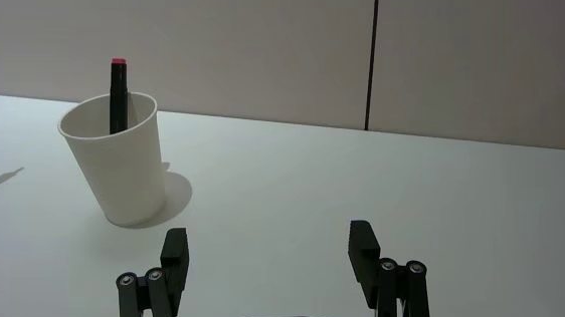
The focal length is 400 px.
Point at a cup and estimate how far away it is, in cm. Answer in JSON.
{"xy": [121, 166], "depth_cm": 35.1}
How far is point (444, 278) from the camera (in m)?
0.335
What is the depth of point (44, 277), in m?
0.353
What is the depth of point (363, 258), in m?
0.154
